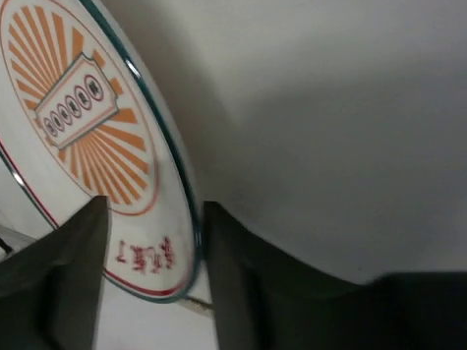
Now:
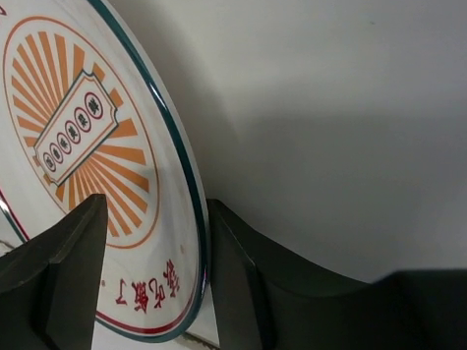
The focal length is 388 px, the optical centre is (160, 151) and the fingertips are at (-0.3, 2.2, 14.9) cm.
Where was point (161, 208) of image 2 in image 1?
[159, 191]
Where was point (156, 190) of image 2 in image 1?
[154, 174]
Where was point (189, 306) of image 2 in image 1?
[185, 279]
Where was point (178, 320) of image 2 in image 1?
[175, 288]
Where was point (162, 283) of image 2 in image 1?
[160, 253]
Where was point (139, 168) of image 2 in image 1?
[138, 152]
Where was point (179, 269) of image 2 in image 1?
[175, 247]
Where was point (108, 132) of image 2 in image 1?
[109, 115]
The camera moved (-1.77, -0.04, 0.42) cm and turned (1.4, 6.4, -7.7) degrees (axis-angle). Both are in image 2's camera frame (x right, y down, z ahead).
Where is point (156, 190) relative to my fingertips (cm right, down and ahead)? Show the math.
Match in image 1: (154, 174)
Lens distortion: small
Corrected for the turn = (154, 174) rotated by (-1.4, -6.4, 7.7) degrees = (107, 180)
Disparity in x = 107 - 156 = -49 px
Pixels from centre = 107 - 160 = -53 px
Depth = (focal length × move right - pixels from centre × move ahead) / disparity = (388 × (-1.77) - (-53) × 0.42) / (-49) = (-686.76 - (-22.26)) / (-49) = -664.5 / (-49) = 13.6 cm
Right of the camera = (x - centre x) × depth / focal length = (156 - 160) × 13.6 / 388 = -0.1 cm
Down from the camera = (y - centre y) × depth / focal length = (190 - 151) × 13.6 / 388 = 1.4 cm
Offset = (right, down, depth) - fingertips = (-0.1, 1.4, 13.6) - (-0.3, 2.2, 14.9) = (0.2, -0.8, -1.3) cm
Between the fingers? maybe
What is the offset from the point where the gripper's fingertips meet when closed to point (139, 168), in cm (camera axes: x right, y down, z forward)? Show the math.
Match in image 1: (138, 152)
Lens distortion: small
Corrected for the turn = (138, 152) rotated by (-1.4, -6.4, 7.7) degrees = (94, 156)
Disparity in x = 94 - 139 = -45 px
Pixels from centre = 94 - 160 = -66 px
Depth = (focal length × move right - pixels from centre × move ahead) / disparity = (388 × (-1.77) - (-66) × 0.42) / (-45) = (-686.76 - (-27.72)) / (-45) = -659.04 / (-45) = 14.6 cm
Right of the camera = (x - centre x) × depth / focal length = (139 - 160) × 14.6 / 388 = -0.8 cm
Down from the camera = (y - centre y) × depth / focal length = (168 - 151) × 14.6 / 388 = 0.6 cm
Offset = (right, down, depth) - fingertips = (-0.8, 0.6, 14.6) - (-0.3, 2.2, 14.9) = (-0.5, -1.6, -0.3) cm
Between the fingers? maybe
